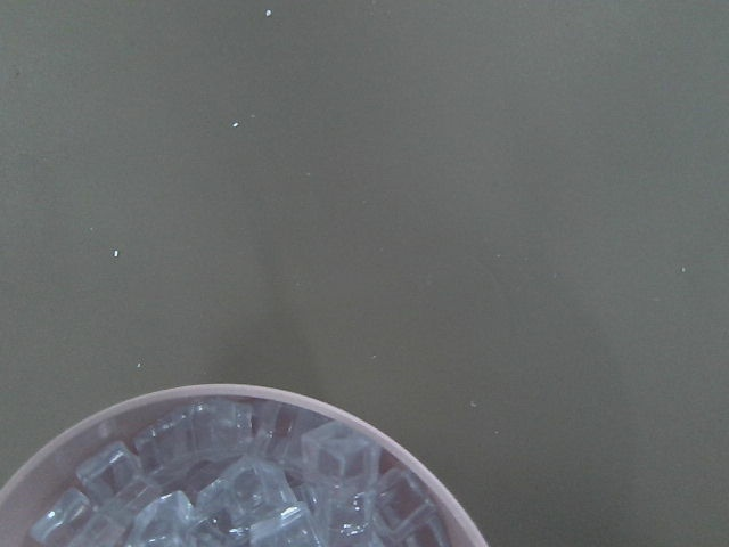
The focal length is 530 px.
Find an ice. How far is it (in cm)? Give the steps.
Position in the image: (289, 529)
Edges: (253, 525), (314, 525)
Size in pixels = 314 - 253 = 61 px
Physical size ≈ 2.5 cm
Depth = focal length × physical size / size in pixels = 530 × 2.5 / 61 = 21.7 cm
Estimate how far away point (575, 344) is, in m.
0.27
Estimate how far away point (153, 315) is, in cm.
28.1
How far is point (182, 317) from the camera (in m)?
0.28
